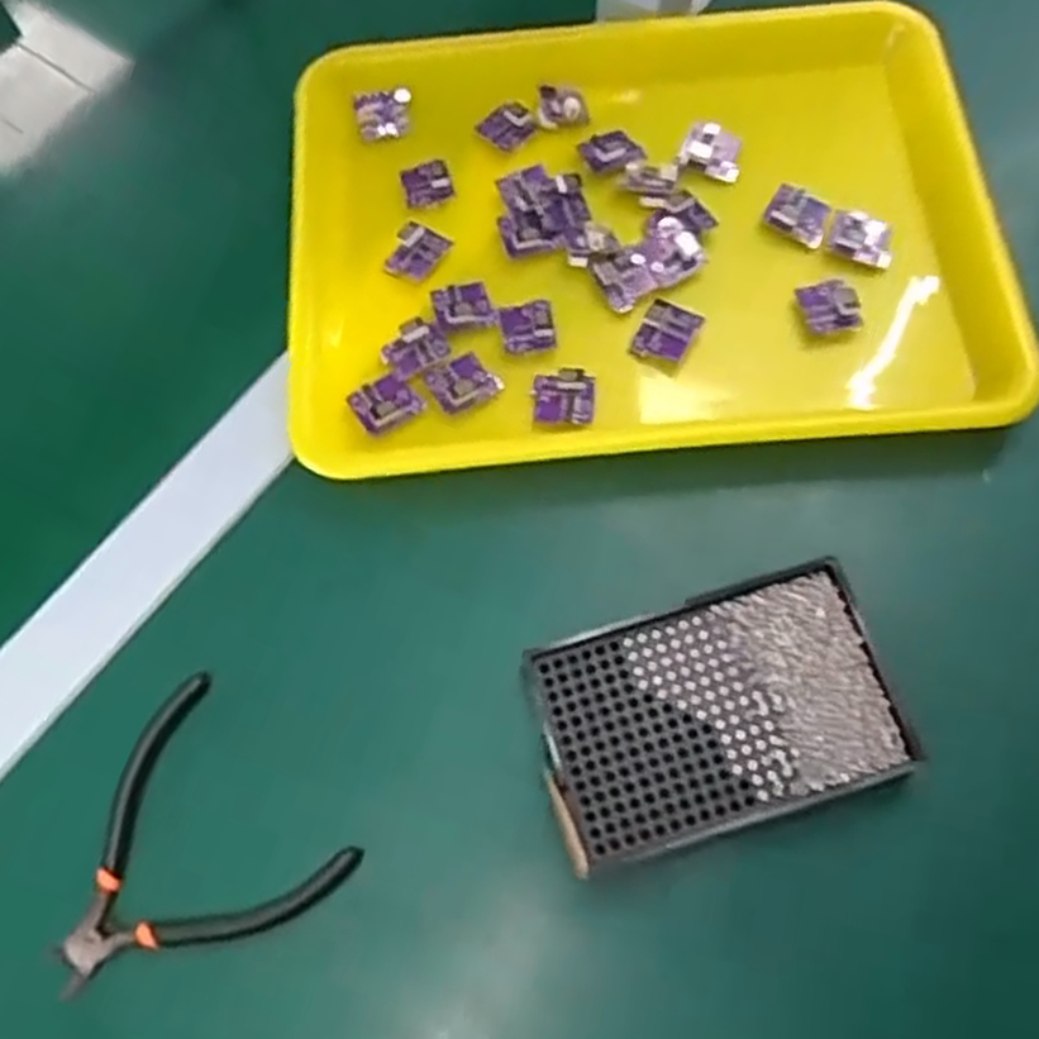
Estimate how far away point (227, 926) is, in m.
0.383
